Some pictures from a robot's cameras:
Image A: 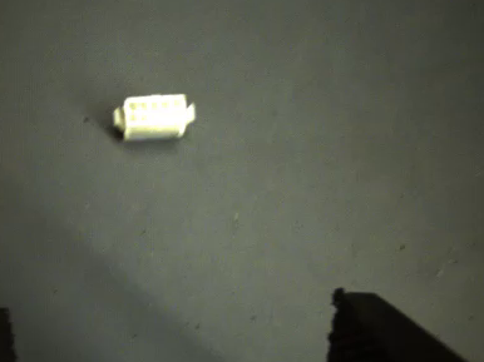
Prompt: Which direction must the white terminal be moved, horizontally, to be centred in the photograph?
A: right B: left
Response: A

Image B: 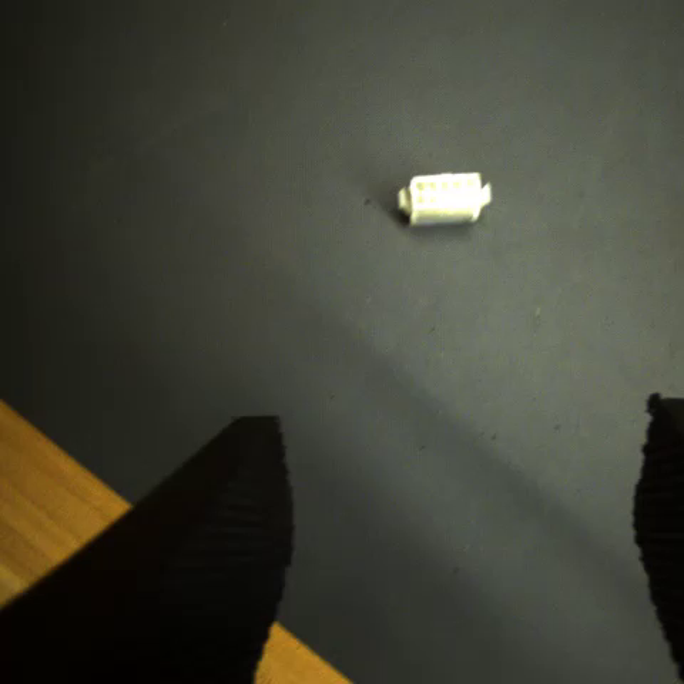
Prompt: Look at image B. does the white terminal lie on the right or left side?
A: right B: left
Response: A

